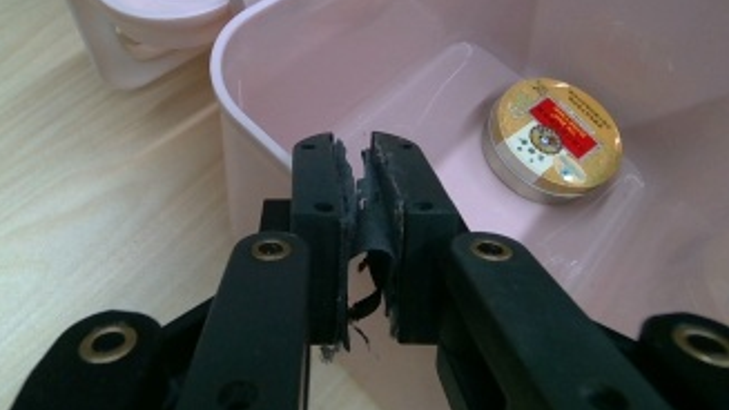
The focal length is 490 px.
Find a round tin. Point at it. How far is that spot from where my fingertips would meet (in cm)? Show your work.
Where the fingertips would meet: pixel (353, 183), depth ~ 11.4 cm
Round tin: pixel (553, 152), depth ~ 25.3 cm
Forward = object depth - fingertip depth = 25.3 - 11.4 = 13.9 cm
Right of the fingertips ~ 11.7 cm
Down from the fingertips ~ -0.7 cm
Total distance = sqrt(forward**2 + right**2 + down**2) = sqrt(13.9**2 + 11.7**2 + (-0.7)**2) = 18.2 cm
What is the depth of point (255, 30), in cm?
14.0
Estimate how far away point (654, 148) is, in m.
0.265
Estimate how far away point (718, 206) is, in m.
0.245
